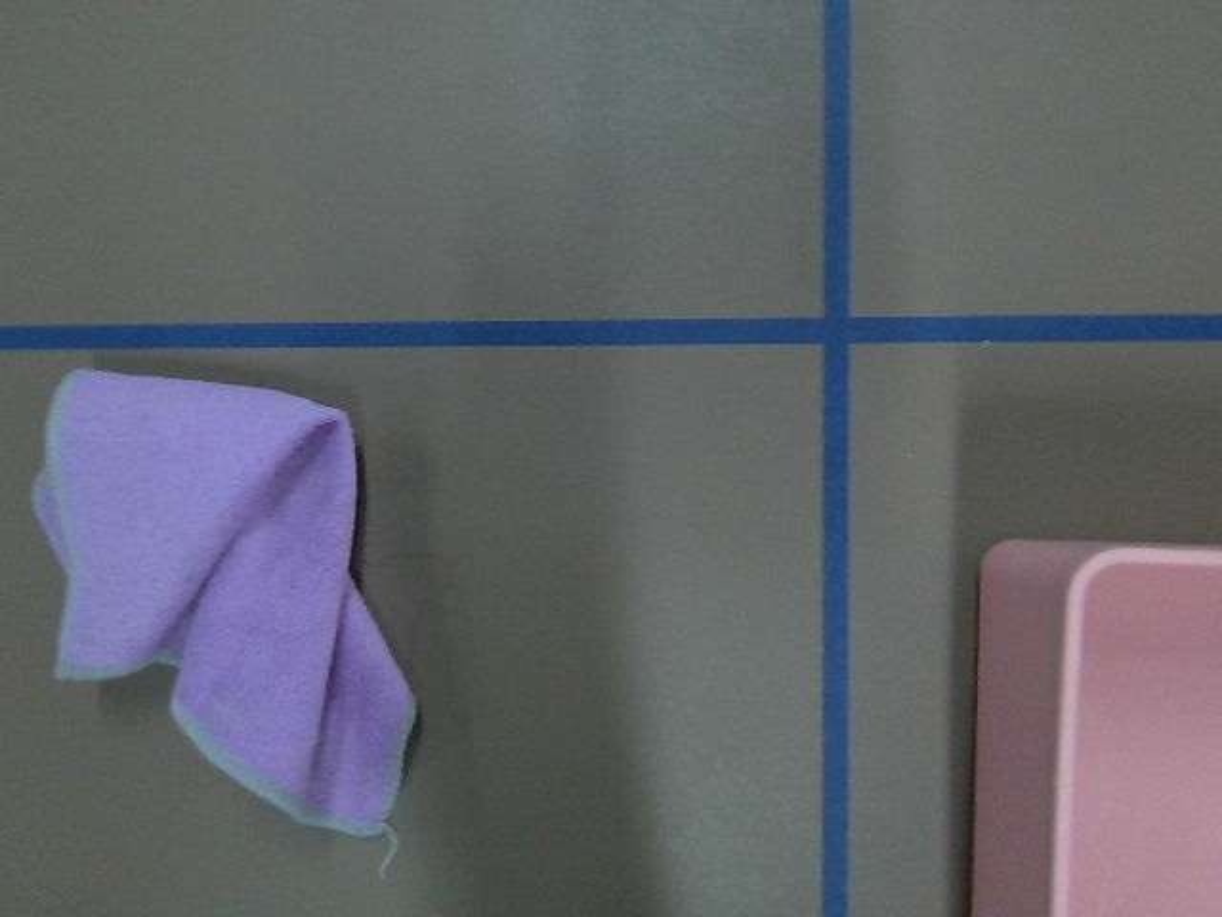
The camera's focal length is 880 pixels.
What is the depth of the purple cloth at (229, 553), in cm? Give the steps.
Actual span ~ 13.8 cm
Edges: (207, 755), (248, 388)
Span in pixels = sqrt((248 - 207)**2 + (755 - 388)**2) = 369 px
Depth = focal length * actual span / span in pixels = 880 * 13.8 / 369 = 32.9 cm
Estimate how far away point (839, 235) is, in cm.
34.5
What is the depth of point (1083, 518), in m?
0.339
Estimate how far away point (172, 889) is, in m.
0.373
